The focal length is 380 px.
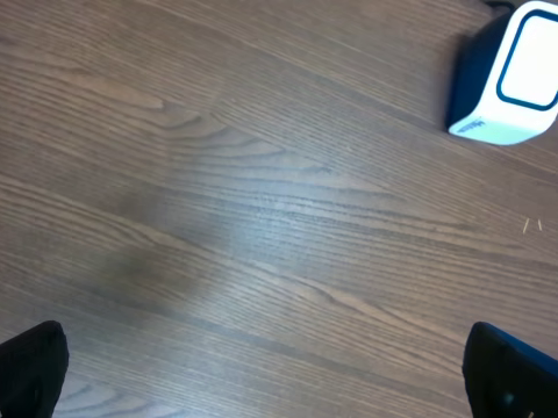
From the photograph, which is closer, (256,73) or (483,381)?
(483,381)

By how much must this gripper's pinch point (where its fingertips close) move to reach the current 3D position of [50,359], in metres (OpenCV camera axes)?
(-0.049, 0.002, -0.008)

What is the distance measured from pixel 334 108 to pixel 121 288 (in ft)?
0.941

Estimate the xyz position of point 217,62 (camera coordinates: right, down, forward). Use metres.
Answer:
(-0.063, -0.151, 0.385)

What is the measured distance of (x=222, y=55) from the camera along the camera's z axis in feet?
1.266

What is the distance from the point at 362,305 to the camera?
1.357 ft

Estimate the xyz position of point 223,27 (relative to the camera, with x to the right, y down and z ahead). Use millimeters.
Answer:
(-57, -188, 387)

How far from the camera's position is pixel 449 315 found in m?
0.436

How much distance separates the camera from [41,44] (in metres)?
0.348

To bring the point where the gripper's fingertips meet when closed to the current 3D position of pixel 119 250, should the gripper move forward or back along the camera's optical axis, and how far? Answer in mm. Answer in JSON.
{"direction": "forward", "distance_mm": 265}

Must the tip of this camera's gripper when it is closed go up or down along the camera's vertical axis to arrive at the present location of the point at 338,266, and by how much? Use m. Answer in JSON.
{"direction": "down", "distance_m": 0.028}

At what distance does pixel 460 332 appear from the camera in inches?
17.28

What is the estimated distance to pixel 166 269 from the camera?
0.369m

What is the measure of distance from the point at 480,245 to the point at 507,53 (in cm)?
20.6

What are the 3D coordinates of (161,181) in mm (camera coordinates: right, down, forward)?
(-117, -27, 370)

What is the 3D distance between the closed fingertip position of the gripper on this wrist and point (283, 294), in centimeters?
30.5

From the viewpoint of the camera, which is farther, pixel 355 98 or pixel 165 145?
pixel 355 98

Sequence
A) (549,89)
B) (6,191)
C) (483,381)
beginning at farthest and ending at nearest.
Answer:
1. (549,89)
2. (6,191)
3. (483,381)

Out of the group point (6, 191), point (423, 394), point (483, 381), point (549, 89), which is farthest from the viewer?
point (423, 394)

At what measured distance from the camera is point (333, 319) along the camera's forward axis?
0.406 m

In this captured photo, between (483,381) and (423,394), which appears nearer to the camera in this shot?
(483,381)

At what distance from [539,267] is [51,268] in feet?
1.773

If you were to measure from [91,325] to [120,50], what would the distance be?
270 mm

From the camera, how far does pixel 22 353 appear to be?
7.6 centimetres

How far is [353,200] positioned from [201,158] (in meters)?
0.168

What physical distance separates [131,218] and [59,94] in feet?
0.451

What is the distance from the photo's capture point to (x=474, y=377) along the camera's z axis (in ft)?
0.284
